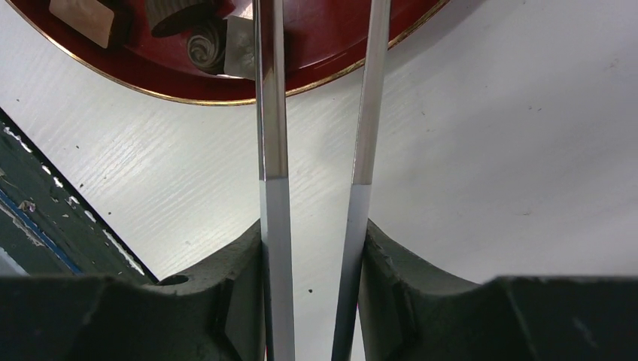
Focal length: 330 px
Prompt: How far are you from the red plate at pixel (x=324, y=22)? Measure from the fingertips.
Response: 9.4 centimetres

